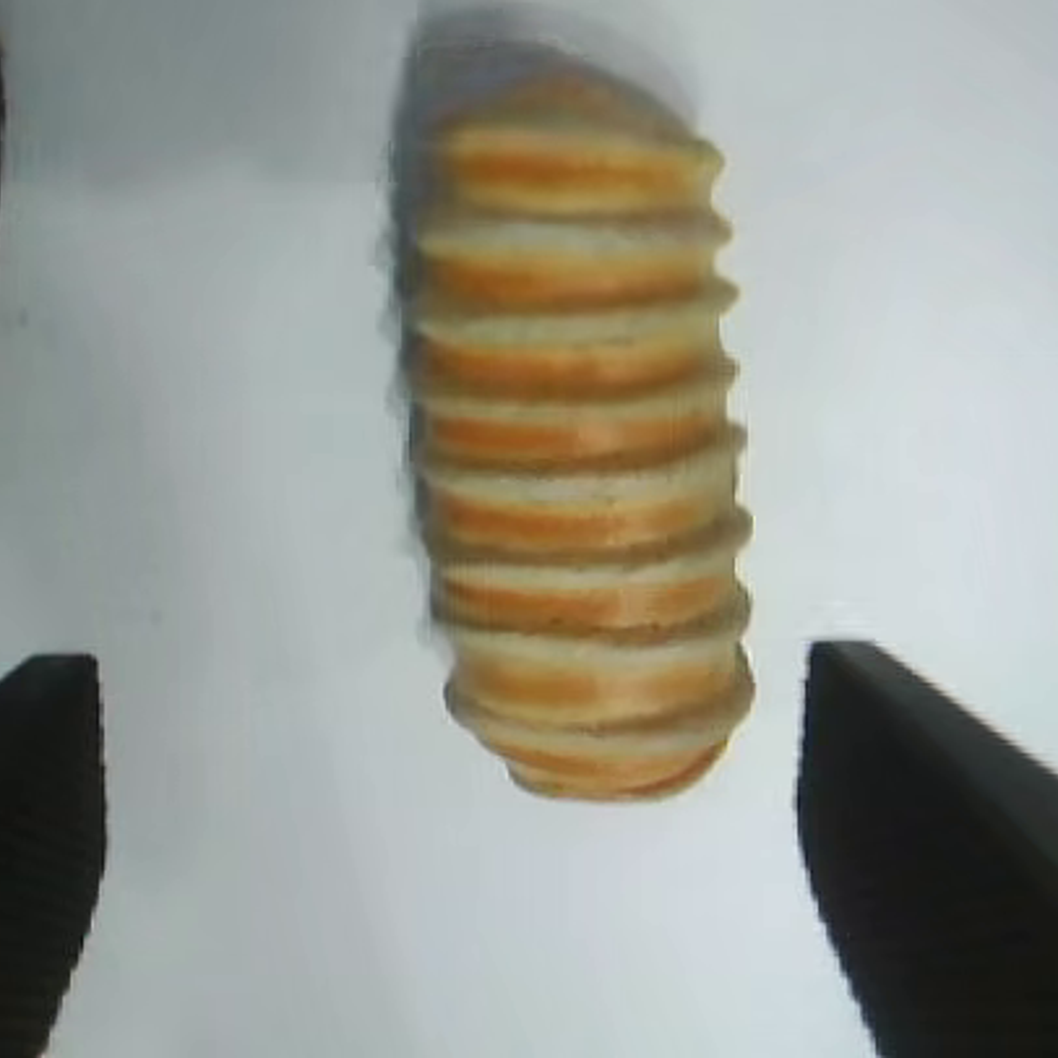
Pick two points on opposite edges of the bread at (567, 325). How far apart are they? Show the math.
Physical size ≈ 14.1 cm
Edge pixels: (548, 43), (600, 802)
Size in pixels = √((600 − 548)² + (802 − 43)²) = 761 px
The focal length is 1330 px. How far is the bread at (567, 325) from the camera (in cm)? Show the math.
Depth = focal length × physical size ÷ size in pixels = 1330 × 14.1 ÷ 761 = 24.6 cm
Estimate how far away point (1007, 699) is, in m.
0.29
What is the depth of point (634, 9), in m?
0.25
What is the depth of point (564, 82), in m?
0.24
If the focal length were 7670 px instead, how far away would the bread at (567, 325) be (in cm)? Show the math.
Depth = focal length × physical size ÷ size in pixels = 7670 × 14.1 ÷ 761 = 142.1 cm
